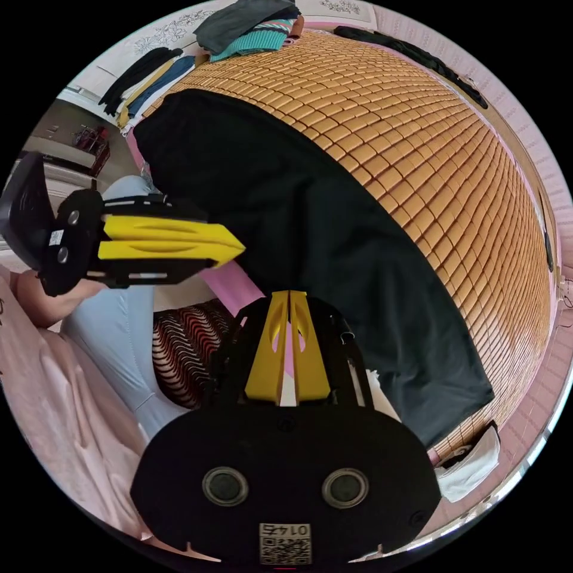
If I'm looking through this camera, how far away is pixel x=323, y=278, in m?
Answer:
0.183 m.
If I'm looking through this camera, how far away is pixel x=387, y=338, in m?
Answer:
0.181 m.
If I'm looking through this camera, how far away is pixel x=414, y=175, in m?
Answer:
0.164 m.
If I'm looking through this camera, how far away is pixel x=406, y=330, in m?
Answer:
0.178 m.
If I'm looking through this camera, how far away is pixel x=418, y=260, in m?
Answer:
0.171 m.
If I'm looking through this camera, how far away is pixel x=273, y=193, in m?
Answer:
0.178 m.
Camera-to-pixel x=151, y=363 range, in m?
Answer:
0.222 m.
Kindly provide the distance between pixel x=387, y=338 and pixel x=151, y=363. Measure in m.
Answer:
0.374 m.
